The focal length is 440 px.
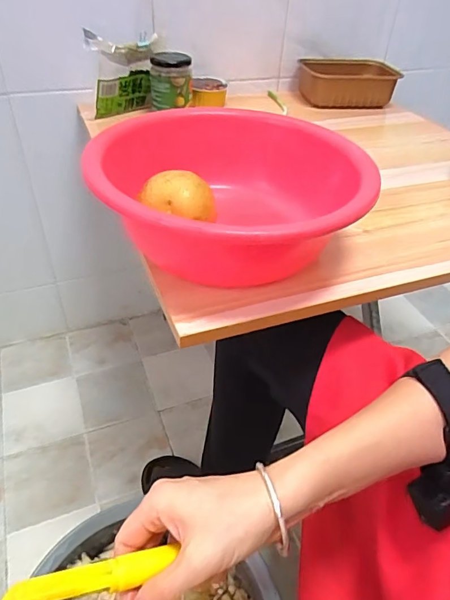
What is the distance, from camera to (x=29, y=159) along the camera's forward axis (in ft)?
2.812

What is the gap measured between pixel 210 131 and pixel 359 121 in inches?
16.02

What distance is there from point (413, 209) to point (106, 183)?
39.8 cm

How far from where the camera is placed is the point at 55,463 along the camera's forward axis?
2.822 ft

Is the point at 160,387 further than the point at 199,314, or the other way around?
the point at 160,387

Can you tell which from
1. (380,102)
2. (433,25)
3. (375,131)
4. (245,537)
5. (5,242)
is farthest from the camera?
(433,25)

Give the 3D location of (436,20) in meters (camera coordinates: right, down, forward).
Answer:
(0.559, -0.740, 1.162)

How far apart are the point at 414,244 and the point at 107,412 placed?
0.725m

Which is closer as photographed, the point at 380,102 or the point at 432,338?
the point at 380,102

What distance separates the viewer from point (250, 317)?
388 millimetres

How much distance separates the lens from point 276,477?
0.273 meters

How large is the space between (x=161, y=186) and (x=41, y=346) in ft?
2.692

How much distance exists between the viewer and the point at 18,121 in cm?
78.7

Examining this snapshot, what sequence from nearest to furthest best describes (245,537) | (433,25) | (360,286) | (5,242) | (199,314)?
(245,537)
(199,314)
(360,286)
(5,242)
(433,25)

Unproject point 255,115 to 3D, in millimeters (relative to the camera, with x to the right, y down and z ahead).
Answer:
(37, -223, 531)

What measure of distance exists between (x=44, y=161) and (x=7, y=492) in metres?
0.636

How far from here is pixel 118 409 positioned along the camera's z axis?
0.964 metres

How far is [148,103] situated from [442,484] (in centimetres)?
74.3

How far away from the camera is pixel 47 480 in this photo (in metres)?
0.833

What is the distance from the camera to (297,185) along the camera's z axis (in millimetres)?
519

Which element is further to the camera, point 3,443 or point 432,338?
point 432,338

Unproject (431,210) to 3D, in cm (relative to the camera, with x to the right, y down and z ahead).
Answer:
(26.7, -11.6, 56.7)

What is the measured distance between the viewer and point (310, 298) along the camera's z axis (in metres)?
0.411
